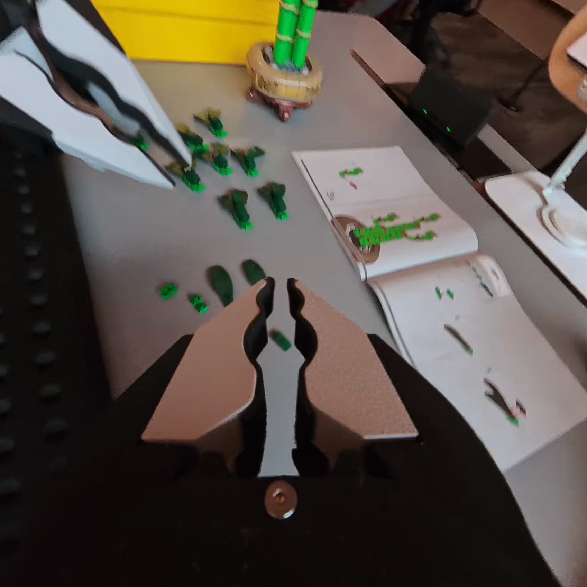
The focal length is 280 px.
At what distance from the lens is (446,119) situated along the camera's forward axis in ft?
1.55

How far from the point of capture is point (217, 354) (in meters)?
0.09

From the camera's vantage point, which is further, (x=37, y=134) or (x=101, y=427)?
(x=37, y=134)

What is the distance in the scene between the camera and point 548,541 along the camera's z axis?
0.671ft

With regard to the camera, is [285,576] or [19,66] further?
[19,66]

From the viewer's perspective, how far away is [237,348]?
0.291 ft

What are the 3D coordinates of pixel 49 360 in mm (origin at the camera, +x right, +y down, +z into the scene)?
(-153, 43, 168)

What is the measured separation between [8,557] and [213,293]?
0.18 meters

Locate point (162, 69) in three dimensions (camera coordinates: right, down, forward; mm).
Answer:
(-179, -304, 388)

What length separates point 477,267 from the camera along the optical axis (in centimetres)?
32.3

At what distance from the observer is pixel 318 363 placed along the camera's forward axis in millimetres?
84

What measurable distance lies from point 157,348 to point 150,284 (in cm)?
5.7

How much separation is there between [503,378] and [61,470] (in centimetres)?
35.0

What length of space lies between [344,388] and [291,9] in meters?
0.42

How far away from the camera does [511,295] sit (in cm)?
32.4

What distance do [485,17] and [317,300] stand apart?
575.5cm

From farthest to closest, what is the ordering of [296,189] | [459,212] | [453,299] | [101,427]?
[459,212] → [296,189] → [453,299] → [101,427]

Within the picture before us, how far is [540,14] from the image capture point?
414.6 cm

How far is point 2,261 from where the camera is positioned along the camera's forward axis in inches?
7.53

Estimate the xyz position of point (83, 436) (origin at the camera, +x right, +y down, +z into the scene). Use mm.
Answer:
(-122, 84, 155)

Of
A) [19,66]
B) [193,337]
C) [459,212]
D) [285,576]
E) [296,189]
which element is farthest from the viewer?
[459,212]

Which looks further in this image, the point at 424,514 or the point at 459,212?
the point at 459,212

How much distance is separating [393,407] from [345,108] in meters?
0.50
